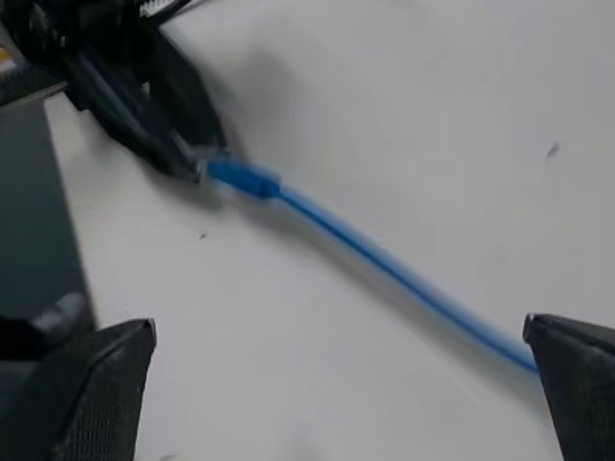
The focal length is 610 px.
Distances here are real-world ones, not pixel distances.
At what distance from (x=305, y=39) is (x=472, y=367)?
0.18 meters

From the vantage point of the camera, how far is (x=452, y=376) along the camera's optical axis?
0.552 feet

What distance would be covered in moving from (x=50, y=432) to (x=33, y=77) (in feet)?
0.71

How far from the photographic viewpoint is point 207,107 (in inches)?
9.47

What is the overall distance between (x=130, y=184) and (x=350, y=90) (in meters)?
0.10

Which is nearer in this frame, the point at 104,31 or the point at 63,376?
the point at 63,376

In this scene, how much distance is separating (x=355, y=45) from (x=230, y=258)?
0.12m

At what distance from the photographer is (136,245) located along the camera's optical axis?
0.23 metres

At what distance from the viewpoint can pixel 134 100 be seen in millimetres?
225

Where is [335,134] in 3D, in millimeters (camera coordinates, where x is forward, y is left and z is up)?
(243, -11, 37)

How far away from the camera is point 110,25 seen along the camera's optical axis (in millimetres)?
239

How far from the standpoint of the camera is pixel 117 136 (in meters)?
0.23

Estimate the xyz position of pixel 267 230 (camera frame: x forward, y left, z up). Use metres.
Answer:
(0.220, 0.015, 0.000)

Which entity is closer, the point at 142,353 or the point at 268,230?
the point at 142,353

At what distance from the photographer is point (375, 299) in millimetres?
190

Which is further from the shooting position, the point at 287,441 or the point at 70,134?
the point at 70,134

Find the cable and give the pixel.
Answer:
[412, 281]

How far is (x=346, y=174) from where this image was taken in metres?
0.23
